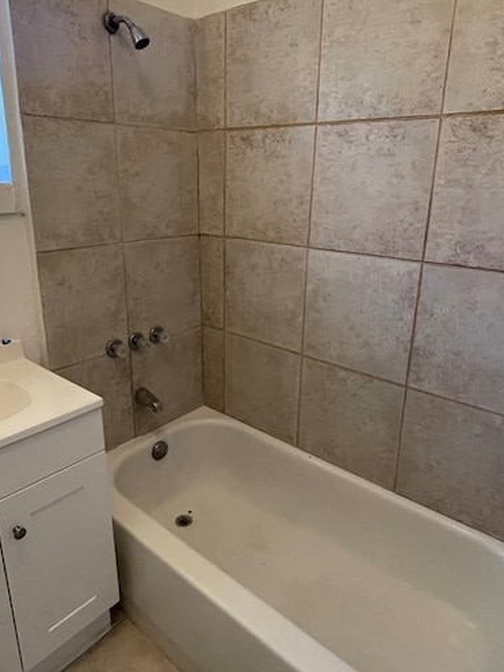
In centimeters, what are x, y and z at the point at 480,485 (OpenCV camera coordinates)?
(67, 44, 141)

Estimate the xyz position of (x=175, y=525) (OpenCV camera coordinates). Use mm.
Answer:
(-303, 729, 1805)

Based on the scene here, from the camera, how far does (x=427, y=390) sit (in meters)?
1.42

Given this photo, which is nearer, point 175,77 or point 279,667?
point 279,667

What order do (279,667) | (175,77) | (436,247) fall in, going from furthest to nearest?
(175,77)
(436,247)
(279,667)

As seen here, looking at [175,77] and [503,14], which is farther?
[175,77]

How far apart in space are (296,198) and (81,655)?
1.57m

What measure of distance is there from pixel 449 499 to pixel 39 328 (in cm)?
140

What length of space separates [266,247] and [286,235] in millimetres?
97

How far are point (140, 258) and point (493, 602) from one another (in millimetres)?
1547

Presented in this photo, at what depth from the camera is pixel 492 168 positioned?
116cm

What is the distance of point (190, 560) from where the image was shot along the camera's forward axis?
1257 millimetres

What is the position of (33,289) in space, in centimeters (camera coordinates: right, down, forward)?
(-68, -15, 139)

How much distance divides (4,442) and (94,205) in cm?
80

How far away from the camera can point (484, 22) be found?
3.58 feet

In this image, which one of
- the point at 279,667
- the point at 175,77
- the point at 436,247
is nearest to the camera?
the point at 279,667

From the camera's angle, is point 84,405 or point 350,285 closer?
point 84,405

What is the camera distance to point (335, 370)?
161cm

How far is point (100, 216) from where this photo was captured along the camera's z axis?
4.85 feet

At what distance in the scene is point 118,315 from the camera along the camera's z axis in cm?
162

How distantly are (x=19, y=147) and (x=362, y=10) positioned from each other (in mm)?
1032

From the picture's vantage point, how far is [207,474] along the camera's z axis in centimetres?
201

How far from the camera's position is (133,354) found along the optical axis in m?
1.72
